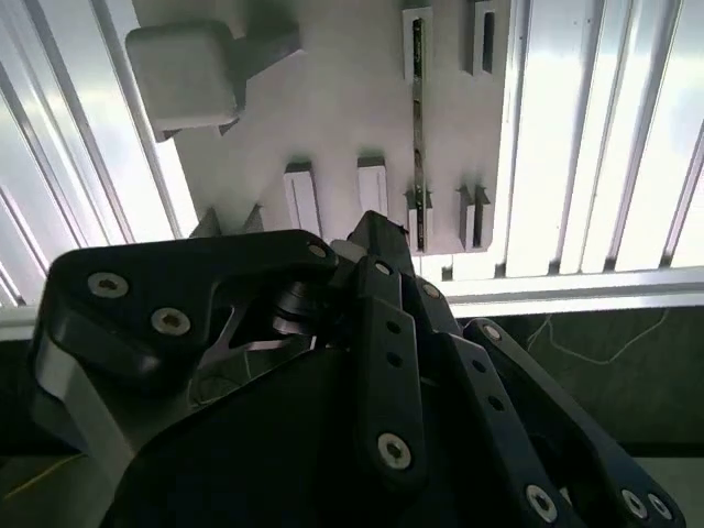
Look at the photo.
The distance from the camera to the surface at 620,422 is 1.611m.
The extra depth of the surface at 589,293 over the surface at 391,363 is 0.253m.
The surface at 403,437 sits 0.068m from the camera.
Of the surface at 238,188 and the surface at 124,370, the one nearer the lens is the surface at 124,370.
